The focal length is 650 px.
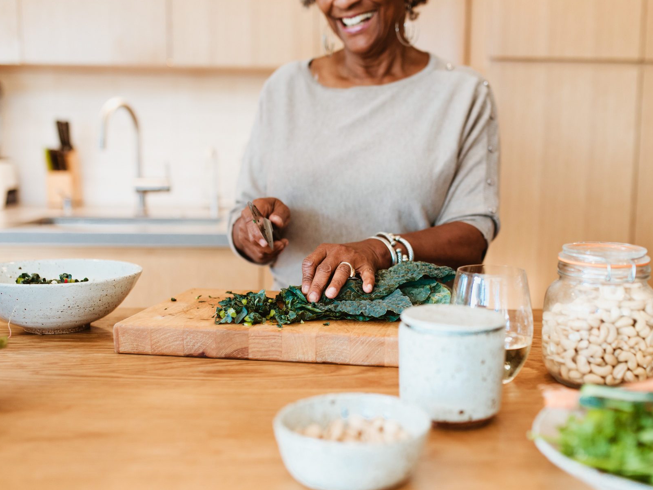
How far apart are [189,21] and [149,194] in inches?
32.0

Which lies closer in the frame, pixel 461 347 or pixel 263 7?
pixel 461 347

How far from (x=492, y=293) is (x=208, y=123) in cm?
236

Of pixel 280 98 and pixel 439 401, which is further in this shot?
pixel 280 98

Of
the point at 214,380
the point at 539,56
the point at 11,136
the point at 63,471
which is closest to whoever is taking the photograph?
the point at 63,471

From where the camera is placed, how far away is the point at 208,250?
7.59ft

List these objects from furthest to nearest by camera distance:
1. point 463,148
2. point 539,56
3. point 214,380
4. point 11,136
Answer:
point 11,136 → point 539,56 → point 463,148 → point 214,380

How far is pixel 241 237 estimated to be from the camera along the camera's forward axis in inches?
57.9

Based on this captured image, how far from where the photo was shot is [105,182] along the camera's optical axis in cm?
300

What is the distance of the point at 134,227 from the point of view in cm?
240

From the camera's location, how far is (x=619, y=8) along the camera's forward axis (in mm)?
2424

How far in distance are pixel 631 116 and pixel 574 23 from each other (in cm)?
43

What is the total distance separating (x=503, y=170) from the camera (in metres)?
2.56

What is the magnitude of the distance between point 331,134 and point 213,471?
3.64ft

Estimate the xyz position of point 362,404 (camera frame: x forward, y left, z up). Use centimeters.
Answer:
(68, -4, -17)

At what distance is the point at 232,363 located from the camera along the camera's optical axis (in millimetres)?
1006

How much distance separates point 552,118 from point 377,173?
48.5 inches

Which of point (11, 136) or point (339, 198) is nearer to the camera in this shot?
point (339, 198)

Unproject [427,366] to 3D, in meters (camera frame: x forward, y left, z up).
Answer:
(0.70, -0.11, -0.13)

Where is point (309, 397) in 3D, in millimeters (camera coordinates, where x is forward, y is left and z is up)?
(811, 21, -189)

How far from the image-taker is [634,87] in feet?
8.13

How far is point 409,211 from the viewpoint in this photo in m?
1.60

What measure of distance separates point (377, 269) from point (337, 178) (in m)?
0.44
